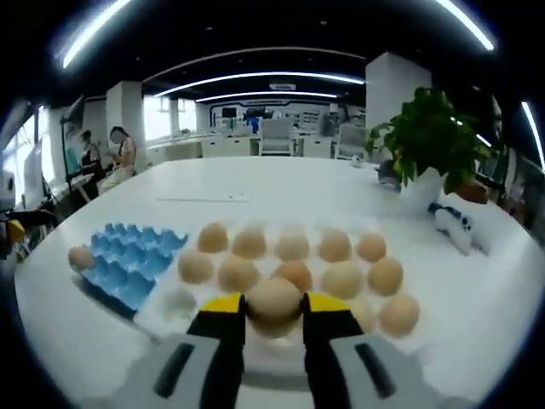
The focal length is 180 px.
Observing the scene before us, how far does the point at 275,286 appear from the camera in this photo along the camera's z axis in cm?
11.1

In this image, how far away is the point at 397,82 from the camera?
1796mm

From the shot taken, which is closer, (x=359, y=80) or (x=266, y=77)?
(x=359, y=80)

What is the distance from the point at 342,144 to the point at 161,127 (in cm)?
545.2

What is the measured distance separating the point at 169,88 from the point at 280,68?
336.3 cm

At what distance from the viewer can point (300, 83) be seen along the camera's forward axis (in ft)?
16.395

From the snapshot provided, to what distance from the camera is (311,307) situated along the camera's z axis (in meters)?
0.087

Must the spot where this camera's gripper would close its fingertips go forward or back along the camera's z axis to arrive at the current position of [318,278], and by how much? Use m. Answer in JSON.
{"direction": "forward", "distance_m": 0.045}

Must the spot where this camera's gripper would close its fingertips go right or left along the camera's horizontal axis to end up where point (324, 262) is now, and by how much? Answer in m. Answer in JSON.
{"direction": "right", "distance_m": 0.045}

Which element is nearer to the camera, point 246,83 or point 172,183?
point 172,183

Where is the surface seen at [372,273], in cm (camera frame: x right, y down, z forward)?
(10.1, 6.4, 15.8)

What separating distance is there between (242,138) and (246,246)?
247.1cm

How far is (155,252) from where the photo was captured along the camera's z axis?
0.206 meters

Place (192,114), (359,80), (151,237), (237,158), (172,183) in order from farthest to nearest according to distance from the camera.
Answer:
1. (192,114)
2. (359,80)
3. (237,158)
4. (172,183)
5. (151,237)

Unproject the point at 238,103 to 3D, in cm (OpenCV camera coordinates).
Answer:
(-134.9, -396.3, 561.6)

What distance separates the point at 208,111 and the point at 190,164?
6.387 m

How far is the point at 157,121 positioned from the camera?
429.5 centimetres

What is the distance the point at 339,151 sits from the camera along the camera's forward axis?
237.2cm

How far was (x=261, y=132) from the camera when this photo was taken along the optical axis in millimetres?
2305

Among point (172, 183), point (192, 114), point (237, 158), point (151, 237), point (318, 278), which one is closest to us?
point (318, 278)

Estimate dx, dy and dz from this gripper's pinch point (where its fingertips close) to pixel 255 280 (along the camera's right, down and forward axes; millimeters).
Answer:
(-30, 13, 40)

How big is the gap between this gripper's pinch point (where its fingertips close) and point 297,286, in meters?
0.036

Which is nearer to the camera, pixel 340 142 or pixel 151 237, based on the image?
pixel 151 237

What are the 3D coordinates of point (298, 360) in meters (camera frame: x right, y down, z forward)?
(0.018, 0.114, 0.102)

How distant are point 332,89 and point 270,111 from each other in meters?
2.441

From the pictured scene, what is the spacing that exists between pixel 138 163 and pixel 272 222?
12.582ft

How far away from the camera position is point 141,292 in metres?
0.154
